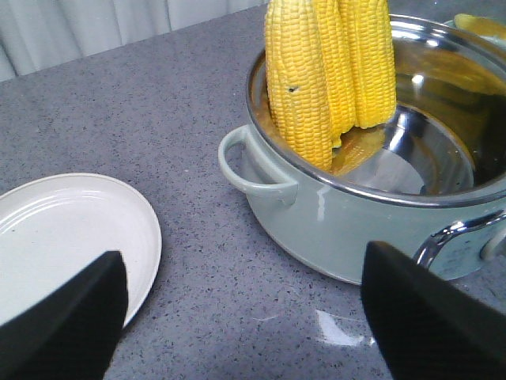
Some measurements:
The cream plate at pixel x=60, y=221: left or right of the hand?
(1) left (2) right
1
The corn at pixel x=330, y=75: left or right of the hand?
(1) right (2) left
1
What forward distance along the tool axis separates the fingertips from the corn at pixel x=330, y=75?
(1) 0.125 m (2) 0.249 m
2
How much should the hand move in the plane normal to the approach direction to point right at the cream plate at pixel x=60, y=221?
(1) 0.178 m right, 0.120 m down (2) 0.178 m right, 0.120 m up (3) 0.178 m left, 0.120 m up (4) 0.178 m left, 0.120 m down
4
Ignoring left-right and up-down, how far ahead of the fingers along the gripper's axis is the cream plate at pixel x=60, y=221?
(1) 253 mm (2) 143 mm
1
